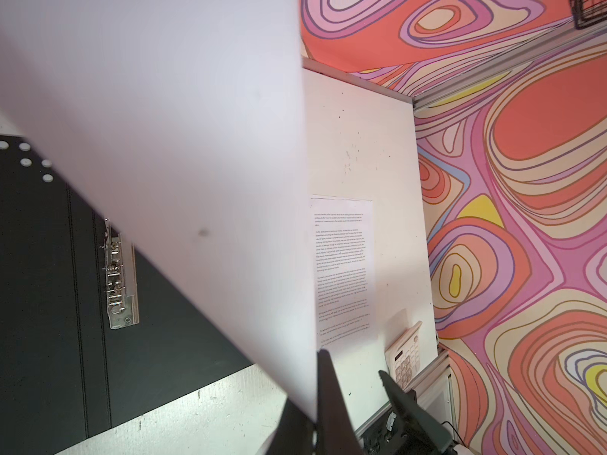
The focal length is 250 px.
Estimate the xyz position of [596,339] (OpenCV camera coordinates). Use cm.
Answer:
(62.7, 22.3, 52.8)

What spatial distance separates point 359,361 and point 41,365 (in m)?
0.502

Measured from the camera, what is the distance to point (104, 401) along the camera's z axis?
299 mm

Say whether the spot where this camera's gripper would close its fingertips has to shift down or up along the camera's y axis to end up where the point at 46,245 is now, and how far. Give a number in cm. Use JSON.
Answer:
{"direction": "up", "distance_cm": 3.2}

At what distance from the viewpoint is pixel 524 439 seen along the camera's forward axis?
65.3cm

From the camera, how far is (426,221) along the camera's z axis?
2.652 ft

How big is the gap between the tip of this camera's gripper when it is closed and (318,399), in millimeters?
25

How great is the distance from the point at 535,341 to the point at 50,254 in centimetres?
93.2

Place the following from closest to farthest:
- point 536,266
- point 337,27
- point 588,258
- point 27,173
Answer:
point 27,173 < point 337,27 < point 588,258 < point 536,266

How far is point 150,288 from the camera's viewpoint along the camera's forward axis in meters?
0.330

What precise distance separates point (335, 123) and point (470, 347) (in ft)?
2.323

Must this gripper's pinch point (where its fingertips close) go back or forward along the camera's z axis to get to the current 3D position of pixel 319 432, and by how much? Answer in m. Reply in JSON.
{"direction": "back", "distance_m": 0.033}

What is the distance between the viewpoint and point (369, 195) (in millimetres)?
600

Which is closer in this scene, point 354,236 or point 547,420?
point 354,236

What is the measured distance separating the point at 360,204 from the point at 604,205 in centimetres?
49.2

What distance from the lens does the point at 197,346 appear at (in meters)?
0.360

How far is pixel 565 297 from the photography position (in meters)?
0.561

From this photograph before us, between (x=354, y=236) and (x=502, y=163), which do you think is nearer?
(x=354, y=236)

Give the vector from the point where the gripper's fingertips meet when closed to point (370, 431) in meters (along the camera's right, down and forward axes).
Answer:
(0.146, 0.366, 0.462)

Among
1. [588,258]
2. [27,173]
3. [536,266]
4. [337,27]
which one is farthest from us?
[536,266]

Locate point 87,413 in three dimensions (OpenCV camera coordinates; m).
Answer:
(-0.238, 0.191, 0.289)

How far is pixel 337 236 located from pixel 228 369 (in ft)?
0.970

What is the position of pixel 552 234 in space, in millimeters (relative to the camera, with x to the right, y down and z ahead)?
(573, 16, 569)

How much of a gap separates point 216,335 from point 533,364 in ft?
2.491

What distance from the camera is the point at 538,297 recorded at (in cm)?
59.9

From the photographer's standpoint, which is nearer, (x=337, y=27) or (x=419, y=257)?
(x=337, y=27)

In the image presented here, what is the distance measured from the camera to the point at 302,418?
2.56 inches
